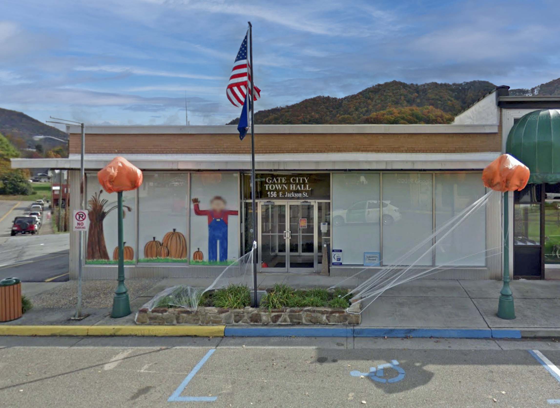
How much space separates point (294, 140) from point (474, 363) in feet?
24.5

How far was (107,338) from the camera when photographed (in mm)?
7348

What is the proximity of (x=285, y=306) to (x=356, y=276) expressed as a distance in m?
4.14

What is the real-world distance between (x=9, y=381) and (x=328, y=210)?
860cm

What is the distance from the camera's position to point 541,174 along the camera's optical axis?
966 centimetres

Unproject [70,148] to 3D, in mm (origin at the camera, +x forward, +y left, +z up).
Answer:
(11469, 6293, 1658)

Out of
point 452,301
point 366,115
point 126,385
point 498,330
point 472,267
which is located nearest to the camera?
point 126,385

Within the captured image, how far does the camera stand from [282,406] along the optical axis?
15.6 ft

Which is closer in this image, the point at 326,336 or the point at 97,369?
the point at 97,369

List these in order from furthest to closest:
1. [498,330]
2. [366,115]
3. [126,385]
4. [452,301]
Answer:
1. [366,115]
2. [452,301]
3. [498,330]
4. [126,385]

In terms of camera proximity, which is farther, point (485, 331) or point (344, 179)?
point (344, 179)

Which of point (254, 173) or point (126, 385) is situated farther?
point (254, 173)

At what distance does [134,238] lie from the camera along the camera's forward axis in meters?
11.6

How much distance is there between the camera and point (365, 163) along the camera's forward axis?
10430mm

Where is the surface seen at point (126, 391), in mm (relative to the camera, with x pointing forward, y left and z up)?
(5207, 2096, -2554)

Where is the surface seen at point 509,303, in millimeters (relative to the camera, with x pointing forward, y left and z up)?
(7578, -4550, -1976)

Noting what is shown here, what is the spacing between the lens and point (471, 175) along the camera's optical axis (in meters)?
11.1

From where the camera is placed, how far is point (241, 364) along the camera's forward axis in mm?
6012

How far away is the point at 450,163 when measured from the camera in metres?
10.4

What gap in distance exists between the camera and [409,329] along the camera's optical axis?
722 cm

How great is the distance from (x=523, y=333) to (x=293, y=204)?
679cm

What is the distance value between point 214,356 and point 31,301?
233 inches

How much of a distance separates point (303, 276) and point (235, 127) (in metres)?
4.86
